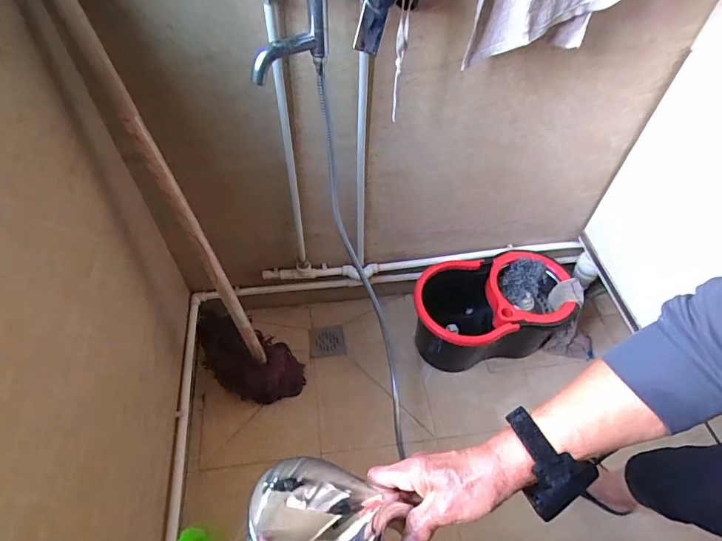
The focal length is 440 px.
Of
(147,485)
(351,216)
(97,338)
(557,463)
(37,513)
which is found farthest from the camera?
(351,216)

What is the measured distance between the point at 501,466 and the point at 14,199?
610 mm

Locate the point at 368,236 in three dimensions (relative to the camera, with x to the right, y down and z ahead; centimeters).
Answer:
(1.8, -8.4, 110.5)

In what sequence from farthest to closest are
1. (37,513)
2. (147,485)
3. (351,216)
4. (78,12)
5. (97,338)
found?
1. (351,216)
2. (147,485)
3. (97,338)
4. (78,12)
5. (37,513)

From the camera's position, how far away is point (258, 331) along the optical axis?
1.238 m

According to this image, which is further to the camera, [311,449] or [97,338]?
[311,449]

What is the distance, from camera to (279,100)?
732 millimetres

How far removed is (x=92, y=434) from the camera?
0.660 meters

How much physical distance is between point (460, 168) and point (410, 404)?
0.612m

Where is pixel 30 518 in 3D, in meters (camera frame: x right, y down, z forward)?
(-0.384, 0.289, 0.514)

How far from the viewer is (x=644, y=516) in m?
0.979

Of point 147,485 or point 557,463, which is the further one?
point 147,485

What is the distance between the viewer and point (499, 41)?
66.9 cm

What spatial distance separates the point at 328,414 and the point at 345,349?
18.6 centimetres

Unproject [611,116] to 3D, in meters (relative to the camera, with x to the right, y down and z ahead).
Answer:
(0.501, -0.308, 0.883)

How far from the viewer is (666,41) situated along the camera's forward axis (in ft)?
2.525

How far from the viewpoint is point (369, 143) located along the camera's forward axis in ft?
2.916

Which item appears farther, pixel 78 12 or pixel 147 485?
pixel 147 485

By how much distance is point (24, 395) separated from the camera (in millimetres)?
530

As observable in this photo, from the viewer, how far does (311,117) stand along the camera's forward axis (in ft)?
2.636

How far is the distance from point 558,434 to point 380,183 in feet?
2.306

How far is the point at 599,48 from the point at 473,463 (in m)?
0.742

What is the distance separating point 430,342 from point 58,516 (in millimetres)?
838
